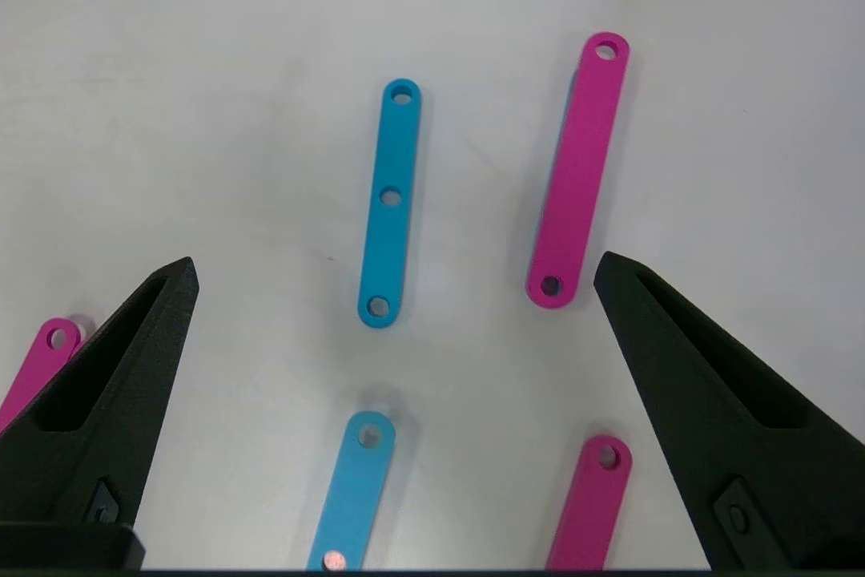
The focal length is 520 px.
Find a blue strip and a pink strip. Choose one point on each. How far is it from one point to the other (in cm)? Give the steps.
Blue strip: pixel (386, 247), depth ≈ 22.8 cm
Pink strip: pixel (553, 279), depth ≈ 21.6 cm
Gap in the image plane ≈ 7.0 cm
Depth gap = 22.8 - 21.6 = 1.2 cm
Straight-line distance = √(gap in the image plane² + depth gap²) = √(7.0² + 1.2²) = 7.1 cm
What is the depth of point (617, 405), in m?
0.21
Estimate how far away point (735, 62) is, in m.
0.24
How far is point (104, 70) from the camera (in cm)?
27.3
